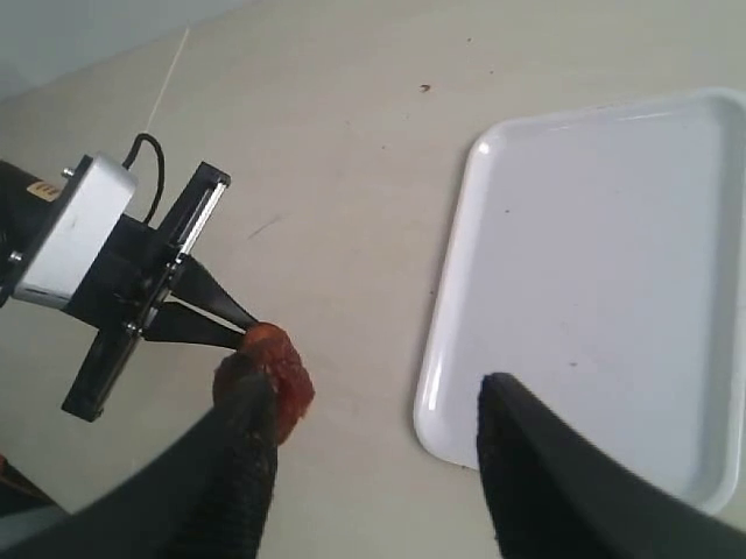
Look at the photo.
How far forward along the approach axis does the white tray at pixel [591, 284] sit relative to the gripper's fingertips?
Roughly 247 mm ahead of the tips.

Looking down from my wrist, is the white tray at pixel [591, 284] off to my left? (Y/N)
N

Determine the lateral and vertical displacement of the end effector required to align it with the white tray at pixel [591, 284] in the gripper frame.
Go 147 mm right and 76 mm down.

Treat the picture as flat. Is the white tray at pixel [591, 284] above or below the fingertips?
The white tray at pixel [591, 284] appears above the fingertips in the picture.

